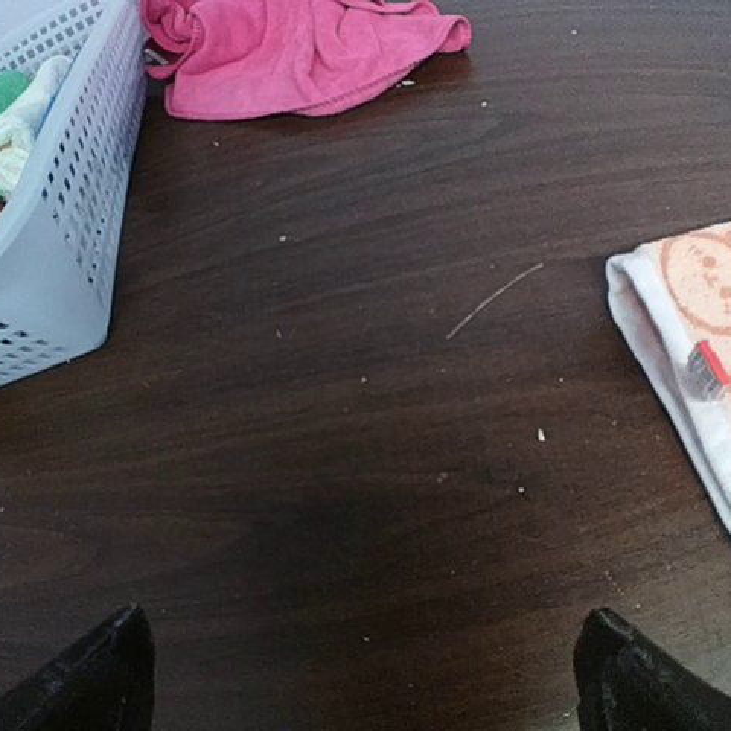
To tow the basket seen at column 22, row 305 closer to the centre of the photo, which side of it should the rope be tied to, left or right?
right

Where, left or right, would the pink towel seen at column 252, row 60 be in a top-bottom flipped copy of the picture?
left

